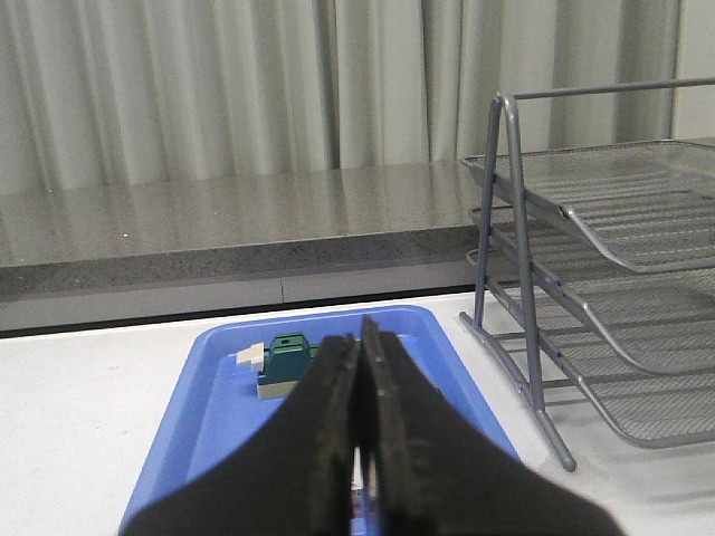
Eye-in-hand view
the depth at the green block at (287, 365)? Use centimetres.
Approx. 51.4 cm.
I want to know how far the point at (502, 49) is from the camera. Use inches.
Approx. 51.5 in.
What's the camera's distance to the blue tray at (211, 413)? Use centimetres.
Approx. 50.4 cm.
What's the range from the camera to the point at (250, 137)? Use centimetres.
Approx. 129.1 cm.
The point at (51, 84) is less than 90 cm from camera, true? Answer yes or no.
No.
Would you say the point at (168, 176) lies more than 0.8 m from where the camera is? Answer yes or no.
Yes.
